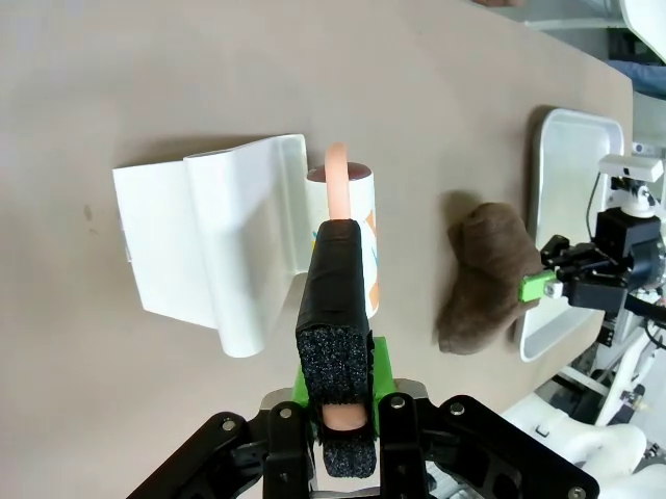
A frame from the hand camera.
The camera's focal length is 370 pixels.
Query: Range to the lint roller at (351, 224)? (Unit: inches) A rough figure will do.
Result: 7 in
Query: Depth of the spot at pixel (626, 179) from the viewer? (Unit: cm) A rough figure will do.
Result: 28 cm
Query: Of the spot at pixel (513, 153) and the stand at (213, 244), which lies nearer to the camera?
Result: the stand at (213, 244)
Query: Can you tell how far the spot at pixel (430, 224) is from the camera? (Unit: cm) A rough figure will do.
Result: 36 cm
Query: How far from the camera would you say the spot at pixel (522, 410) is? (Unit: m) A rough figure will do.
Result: 0.76 m
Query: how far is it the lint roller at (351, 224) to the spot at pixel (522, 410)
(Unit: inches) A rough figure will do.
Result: 32 in
